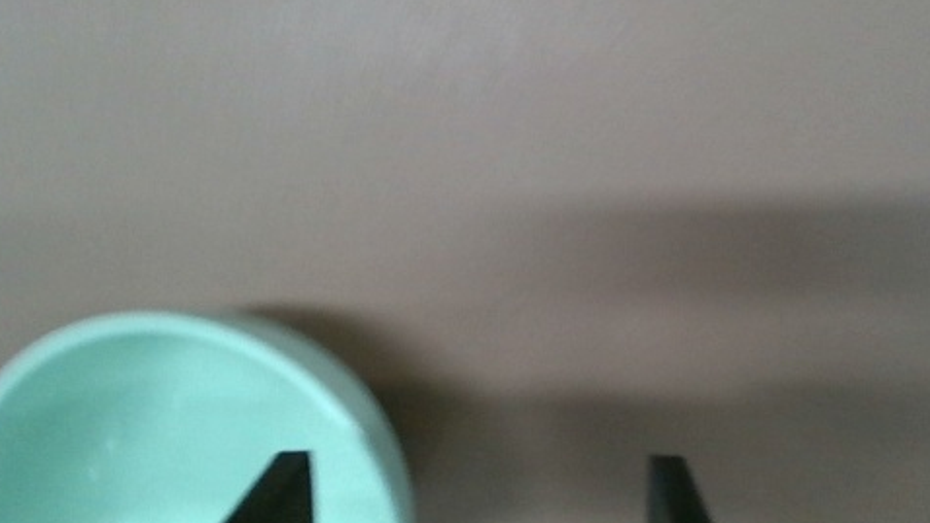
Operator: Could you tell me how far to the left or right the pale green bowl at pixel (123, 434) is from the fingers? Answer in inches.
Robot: left by 5.0 inches
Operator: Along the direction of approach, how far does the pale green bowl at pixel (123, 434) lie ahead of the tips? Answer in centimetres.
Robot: 8.6 centimetres
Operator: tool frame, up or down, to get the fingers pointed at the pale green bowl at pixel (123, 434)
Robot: down
